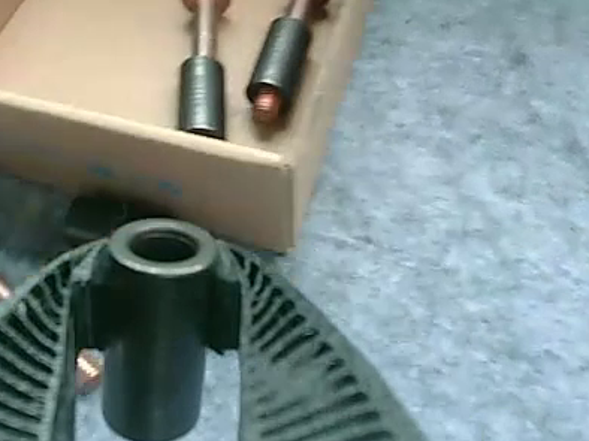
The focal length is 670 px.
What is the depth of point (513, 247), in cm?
20.9
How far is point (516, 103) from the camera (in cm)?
23.9
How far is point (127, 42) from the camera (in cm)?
28.1
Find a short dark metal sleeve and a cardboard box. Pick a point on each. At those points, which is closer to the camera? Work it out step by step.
Short dark metal sleeve: pixel (201, 72), depth ≈ 24.3 cm
Cardboard box: pixel (24, 56), depth ≈ 28.5 cm
Comparison: 24.3 < 28.5
Answer: short dark metal sleeve
